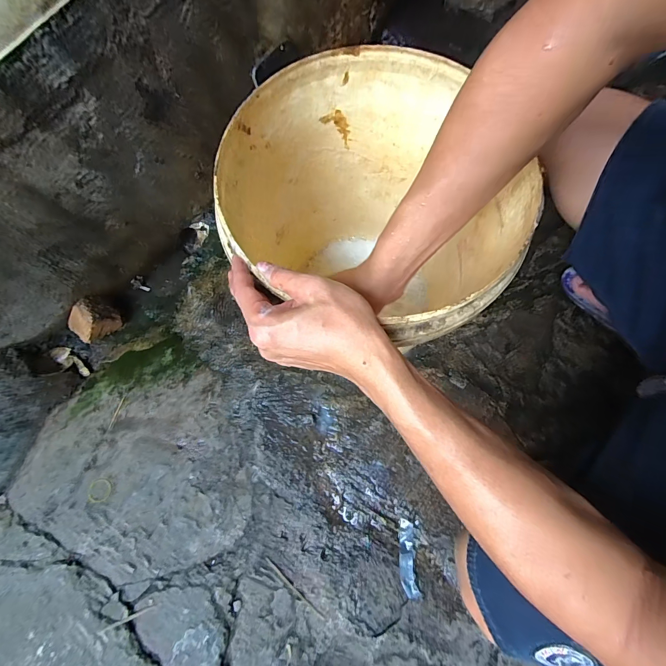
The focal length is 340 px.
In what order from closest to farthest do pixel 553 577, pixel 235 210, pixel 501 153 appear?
1. pixel 553 577
2. pixel 501 153
3. pixel 235 210

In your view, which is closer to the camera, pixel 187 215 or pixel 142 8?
pixel 142 8

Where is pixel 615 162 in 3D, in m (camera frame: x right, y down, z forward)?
(0.336, -0.202, 0.406)

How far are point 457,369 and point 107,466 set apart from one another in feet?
2.102

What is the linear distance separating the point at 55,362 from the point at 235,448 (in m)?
0.456

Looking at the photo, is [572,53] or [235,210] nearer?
[572,53]

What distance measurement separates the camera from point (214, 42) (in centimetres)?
55.3

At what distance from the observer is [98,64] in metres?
0.462

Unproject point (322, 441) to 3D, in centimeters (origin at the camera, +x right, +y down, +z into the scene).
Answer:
(-1.8, 19.0, 59.7)

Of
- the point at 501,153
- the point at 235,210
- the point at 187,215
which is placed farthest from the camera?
the point at 187,215

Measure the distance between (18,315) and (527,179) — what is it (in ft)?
2.712

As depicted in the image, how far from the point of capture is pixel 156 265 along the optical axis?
0.833 meters

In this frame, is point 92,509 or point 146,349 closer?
point 92,509

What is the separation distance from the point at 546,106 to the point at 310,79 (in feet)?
0.819

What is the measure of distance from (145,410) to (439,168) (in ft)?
2.022

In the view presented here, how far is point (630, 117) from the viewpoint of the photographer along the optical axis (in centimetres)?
40.3

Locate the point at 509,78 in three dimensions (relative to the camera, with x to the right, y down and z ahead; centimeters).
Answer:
(11.6, -16.7, 22.4)

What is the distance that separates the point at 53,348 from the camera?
0.718m

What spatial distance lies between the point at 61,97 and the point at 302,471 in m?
0.645

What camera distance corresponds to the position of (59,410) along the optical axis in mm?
647

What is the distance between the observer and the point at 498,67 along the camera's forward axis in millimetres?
225

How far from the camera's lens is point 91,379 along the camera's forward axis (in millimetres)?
679

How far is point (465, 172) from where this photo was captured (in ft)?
0.873
